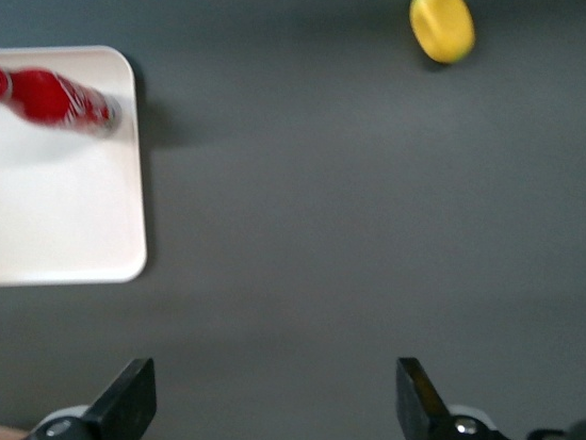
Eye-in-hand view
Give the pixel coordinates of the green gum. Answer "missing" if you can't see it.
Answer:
missing
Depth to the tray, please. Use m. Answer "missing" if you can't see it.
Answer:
Somewhere near 0.477 m.
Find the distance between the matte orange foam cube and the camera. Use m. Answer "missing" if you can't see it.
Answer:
missing
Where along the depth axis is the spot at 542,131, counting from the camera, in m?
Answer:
Somewhere near 0.478 m.
